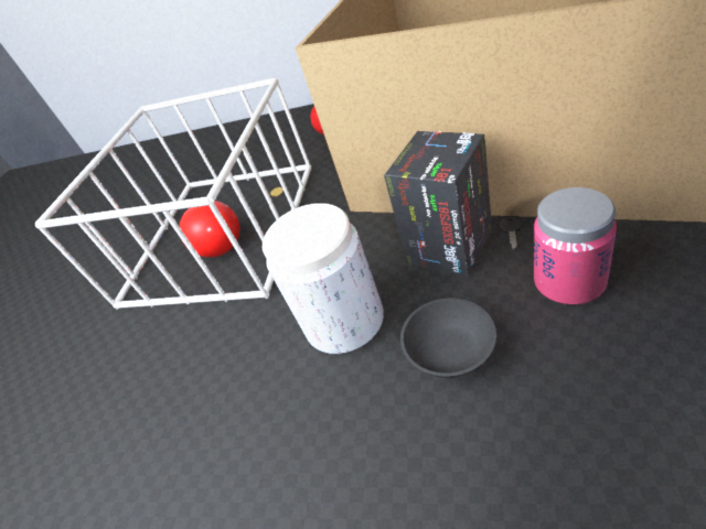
- If you stretched a string from the point at (479, 9) straight to the key at (511, 228), how long would it be?
A) 21.1 centimetres
B) 35.4 centimetres
- B
- Give me the depth of the box at (441, 200).
A) 43.5 centimetres
B) 23.0 centimetres
- A
- Tell me the distance from the viewpoint to the jar at (574, 245).
A) 18.0 centimetres
B) 38.7 centimetres
- B
